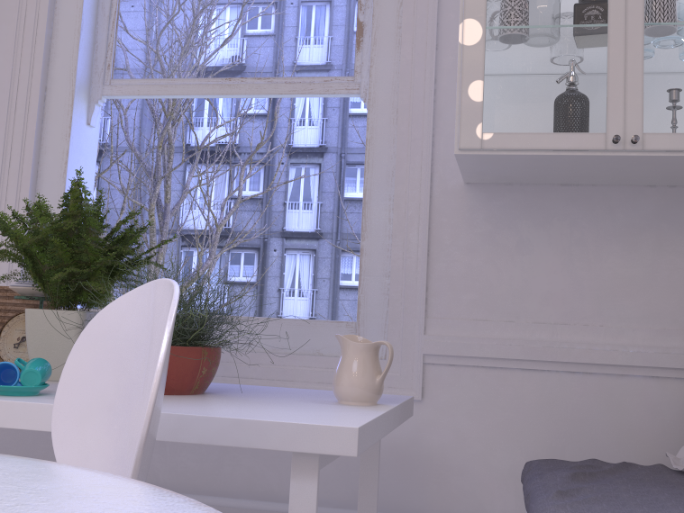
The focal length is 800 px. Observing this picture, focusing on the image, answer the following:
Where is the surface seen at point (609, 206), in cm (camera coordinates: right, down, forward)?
(77, -14, 228)

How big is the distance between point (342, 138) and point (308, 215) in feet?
2.08

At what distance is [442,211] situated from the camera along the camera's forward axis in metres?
2.39

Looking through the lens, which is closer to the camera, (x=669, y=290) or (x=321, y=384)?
(x=669, y=290)

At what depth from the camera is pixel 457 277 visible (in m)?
2.36

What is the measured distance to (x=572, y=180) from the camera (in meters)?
2.25

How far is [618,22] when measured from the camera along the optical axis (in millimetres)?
1941

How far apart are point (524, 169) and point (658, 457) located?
2.87 feet

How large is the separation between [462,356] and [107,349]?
128 cm

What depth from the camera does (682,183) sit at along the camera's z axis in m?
2.20

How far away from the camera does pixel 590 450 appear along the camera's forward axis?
2.23m

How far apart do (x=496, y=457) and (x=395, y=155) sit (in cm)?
95

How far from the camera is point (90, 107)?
2.82 metres

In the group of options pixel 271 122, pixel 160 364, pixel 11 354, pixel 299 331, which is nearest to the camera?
pixel 160 364

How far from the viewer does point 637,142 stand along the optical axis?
6.24ft

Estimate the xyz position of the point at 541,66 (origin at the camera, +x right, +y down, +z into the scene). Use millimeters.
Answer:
(498, -477, 1973)

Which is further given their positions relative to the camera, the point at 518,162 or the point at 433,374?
the point at 433,374

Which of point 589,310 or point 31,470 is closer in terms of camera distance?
point 31,470

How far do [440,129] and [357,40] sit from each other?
1.57 ft

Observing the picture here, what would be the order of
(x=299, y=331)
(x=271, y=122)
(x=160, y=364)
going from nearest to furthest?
(x=160, y=364) < (x=299, y=331) < (x=271, y=122)

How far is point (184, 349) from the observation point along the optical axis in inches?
69.1

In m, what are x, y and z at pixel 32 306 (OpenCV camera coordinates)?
(-0.88, 0.14, 2.30)

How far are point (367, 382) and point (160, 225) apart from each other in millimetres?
2943
